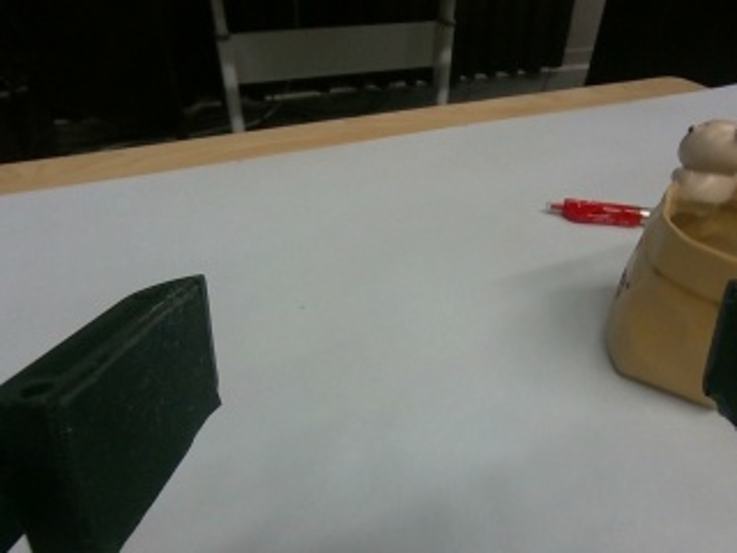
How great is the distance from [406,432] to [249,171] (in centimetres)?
24.8

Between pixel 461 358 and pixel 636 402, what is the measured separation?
8.0cm

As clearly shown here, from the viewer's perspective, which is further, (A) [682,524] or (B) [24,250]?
(B) [24,250]

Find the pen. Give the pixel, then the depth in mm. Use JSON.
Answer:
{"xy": [597, 213], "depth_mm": 322}

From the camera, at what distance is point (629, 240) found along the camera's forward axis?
12.08 inches

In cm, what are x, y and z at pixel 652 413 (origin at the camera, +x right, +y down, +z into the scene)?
(12.4, 6.0, 20.6)

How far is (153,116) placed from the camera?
179.1cm

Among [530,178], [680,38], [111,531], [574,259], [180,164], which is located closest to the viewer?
[111,531]

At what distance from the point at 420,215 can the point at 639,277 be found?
0.519 feet

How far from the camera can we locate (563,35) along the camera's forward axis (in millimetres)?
2290

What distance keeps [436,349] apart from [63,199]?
0.894 feet

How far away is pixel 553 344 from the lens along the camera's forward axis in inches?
9.43

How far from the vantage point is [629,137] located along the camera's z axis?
0.433 meters

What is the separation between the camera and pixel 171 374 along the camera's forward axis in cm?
7.7

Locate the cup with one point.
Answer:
(719, 277)

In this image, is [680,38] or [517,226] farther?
[680,38]

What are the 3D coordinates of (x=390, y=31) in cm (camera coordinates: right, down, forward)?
(7.5, -82.0, 166.6)

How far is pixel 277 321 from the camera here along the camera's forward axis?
0.840 ft

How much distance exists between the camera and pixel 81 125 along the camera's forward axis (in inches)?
72.13
